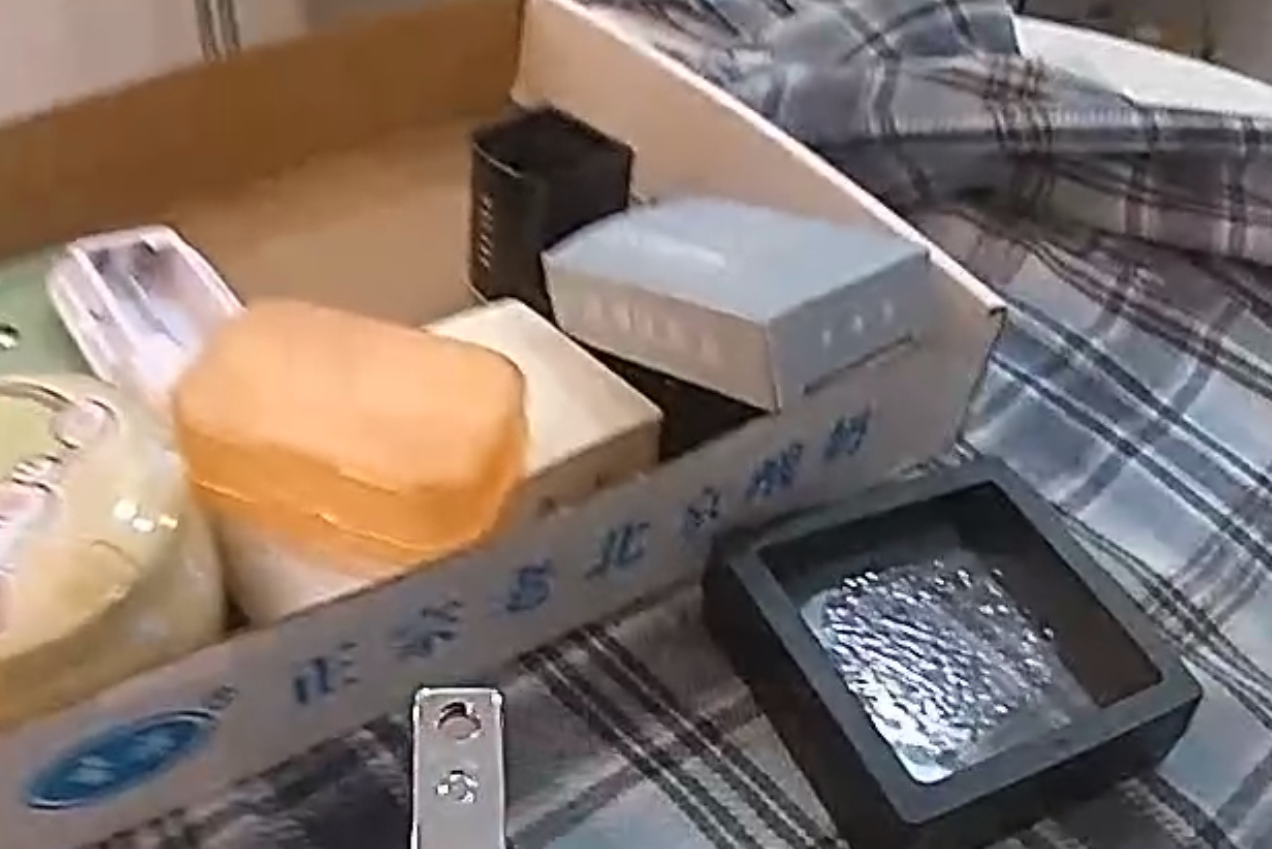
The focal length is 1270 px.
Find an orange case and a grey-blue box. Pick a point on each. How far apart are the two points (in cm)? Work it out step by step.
Orange case: pixel (352, 424), depth ~ 21.1 cm
Grey-blue box: pixel (738, 290), depth ~ 22.1 cm
Gap in the image plane ~ 7.3 cm
Depth gap = 22.1 - 21.1 = 1.0 cm
Total distance = sqrt(gap in the image plane**2 + depth gap**2) = sqrt(7.3**2 + 1.0**2) = 7.4 cm
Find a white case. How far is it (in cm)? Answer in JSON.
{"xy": [147, 300], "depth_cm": 27.6}
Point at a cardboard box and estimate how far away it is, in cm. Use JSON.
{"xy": [372, 680], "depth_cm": 20.8}
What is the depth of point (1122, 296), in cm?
30.9
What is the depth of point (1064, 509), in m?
0.26
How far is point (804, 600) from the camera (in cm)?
23.3
